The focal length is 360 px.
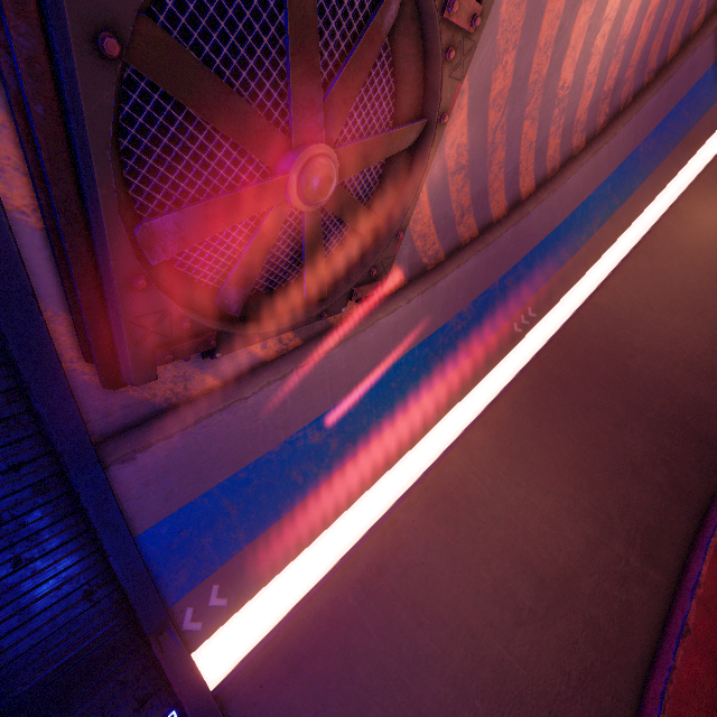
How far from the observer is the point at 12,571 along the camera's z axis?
195 inches

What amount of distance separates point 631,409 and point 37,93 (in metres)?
15.6

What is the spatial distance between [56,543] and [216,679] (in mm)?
4115

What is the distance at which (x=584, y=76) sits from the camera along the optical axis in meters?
11.5

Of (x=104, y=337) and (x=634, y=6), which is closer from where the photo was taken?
(x=104, y=337)

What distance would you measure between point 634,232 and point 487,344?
1033cm

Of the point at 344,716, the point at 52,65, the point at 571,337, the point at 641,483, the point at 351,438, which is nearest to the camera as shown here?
the point at 52,65

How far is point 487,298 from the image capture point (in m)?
12.9

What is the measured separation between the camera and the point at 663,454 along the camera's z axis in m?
11.4

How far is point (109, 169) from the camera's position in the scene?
10.3 ft

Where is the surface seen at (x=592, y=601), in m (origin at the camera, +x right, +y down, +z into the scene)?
(5.74, 5.96, 8.81)

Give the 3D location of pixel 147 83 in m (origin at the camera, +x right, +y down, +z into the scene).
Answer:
(-2.06, -2.68, 3.50)

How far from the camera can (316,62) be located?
405 cm

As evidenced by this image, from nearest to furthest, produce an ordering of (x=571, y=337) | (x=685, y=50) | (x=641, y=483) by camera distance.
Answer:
(x=641, y=483) < (x=571, y=337) < (x=685, y=50)

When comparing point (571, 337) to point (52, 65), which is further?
point (571, 337)

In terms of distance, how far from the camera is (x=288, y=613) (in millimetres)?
7766

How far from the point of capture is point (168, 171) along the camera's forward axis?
410 centimetres

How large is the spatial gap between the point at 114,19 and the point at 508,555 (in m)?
11.5

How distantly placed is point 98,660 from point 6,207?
6.74m

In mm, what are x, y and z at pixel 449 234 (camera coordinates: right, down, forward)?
(2819, -3823, 11070)

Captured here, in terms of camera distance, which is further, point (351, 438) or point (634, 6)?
point (634, 6)

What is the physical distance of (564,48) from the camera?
959 centimetres

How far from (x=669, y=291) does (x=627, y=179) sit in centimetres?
553
